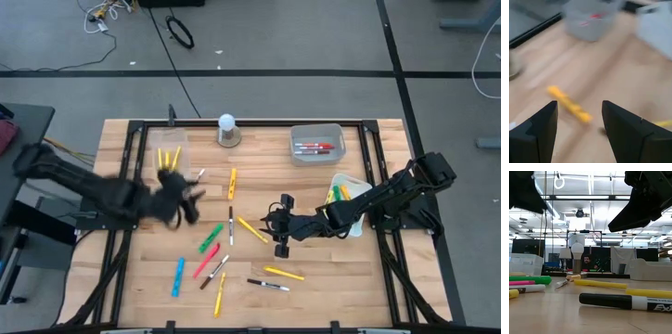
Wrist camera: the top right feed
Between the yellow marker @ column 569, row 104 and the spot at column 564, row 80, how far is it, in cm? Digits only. 8.0
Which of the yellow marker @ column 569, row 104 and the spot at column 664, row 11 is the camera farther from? spot at column 664, row 11
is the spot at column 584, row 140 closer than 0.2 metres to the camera no
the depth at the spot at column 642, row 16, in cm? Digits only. 47.7
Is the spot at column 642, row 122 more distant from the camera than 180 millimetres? no
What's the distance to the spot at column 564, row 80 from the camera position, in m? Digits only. 0.368
